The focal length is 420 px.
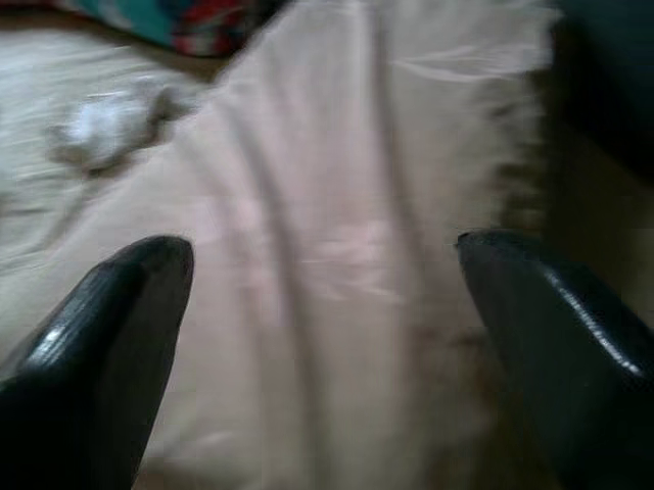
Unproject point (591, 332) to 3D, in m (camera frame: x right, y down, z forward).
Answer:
(0.040, 0.013, 0.061)

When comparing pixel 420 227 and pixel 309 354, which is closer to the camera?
pixel 309 354

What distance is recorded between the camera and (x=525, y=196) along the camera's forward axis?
296 mm

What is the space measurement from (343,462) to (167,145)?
32.5cm

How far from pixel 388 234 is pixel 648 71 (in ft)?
1.222

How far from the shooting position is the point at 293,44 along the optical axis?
1.568ft

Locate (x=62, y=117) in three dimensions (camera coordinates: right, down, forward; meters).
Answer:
(-0.392, -0.187, 0.602)

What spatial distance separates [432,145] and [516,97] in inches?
3.79

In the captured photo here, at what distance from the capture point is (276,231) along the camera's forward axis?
285 millimetres

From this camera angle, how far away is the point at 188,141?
38.5 cm

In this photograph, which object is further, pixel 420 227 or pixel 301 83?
pixel 301 83

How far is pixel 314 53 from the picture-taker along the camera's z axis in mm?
456

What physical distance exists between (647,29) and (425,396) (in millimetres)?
451

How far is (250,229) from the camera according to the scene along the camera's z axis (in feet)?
0.953

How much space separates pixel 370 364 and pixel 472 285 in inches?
4.73

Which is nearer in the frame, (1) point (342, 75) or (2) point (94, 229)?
(2) point (94, 229)

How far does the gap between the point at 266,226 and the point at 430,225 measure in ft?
0.371

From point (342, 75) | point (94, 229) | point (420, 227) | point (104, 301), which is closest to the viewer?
point (104, 301)

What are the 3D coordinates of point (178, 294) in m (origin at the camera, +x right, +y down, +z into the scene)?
(-0.034, 0.012, 0.094)

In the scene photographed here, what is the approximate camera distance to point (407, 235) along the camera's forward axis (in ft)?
0.854

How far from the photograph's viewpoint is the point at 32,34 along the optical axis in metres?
0.788

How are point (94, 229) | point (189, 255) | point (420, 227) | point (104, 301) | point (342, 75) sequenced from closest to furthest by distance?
point (104, 301) → point (189, 255) → point (420, 227) → point (94, 229) → point (342, 75)

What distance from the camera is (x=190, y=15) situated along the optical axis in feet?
1.903
